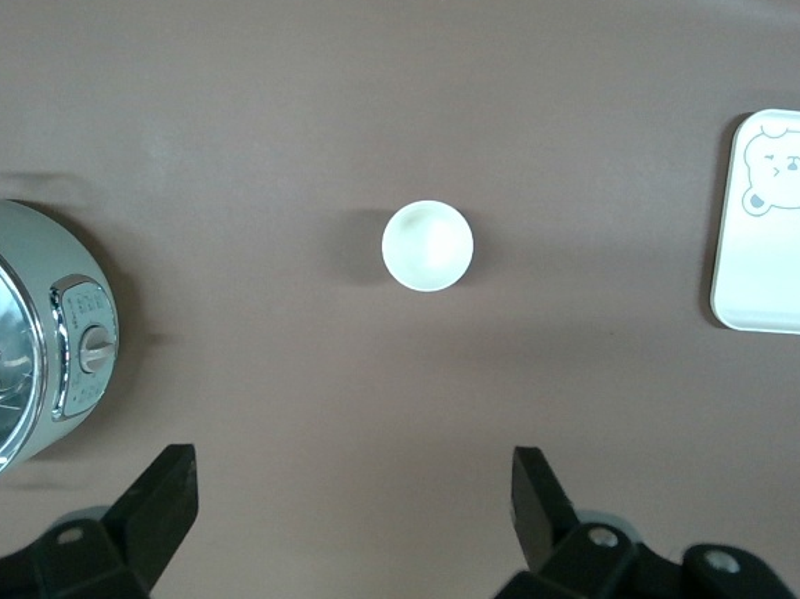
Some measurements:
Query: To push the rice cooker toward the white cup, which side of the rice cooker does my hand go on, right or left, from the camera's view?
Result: left
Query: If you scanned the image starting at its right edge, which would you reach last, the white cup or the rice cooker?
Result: the rice cooker
